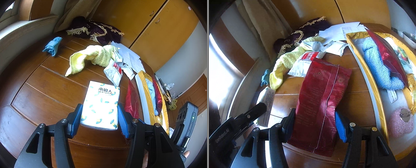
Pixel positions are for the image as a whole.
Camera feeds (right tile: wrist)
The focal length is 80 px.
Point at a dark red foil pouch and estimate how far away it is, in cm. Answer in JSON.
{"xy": [320, 98], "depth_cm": 11.4}
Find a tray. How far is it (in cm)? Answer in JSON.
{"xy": [375, 90], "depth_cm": 8.0}
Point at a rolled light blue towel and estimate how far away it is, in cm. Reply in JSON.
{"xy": [378, 67], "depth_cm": 9.5}
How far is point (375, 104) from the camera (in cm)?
9.8
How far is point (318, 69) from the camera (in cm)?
14.2
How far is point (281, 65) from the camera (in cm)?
22.2
